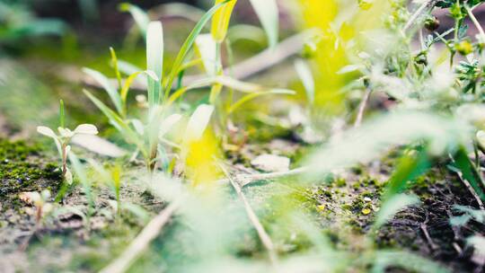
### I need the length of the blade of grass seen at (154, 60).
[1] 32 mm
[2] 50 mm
1

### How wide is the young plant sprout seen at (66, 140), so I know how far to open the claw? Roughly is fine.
22 mm

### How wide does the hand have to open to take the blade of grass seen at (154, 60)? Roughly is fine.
6 mm

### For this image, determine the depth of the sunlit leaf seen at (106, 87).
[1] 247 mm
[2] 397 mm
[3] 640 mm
1

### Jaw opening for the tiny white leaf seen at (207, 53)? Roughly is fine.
7 mm

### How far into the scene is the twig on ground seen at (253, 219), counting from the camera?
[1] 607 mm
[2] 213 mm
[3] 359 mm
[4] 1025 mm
2

